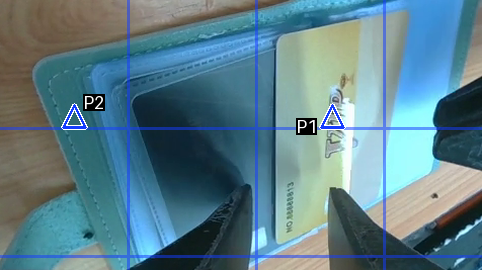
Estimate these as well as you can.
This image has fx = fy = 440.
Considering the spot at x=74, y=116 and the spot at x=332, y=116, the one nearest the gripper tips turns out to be the spot at x=332, y=116.
